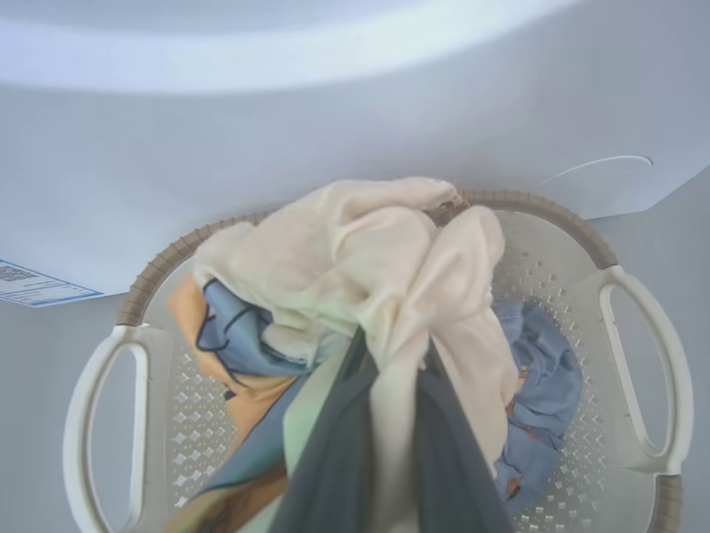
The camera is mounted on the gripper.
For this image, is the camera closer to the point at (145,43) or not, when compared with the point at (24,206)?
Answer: yes
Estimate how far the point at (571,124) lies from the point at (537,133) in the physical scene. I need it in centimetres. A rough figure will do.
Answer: 2
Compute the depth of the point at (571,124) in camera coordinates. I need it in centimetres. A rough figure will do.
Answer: 18
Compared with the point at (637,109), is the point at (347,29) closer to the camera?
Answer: yes
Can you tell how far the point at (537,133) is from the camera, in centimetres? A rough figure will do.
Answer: 18
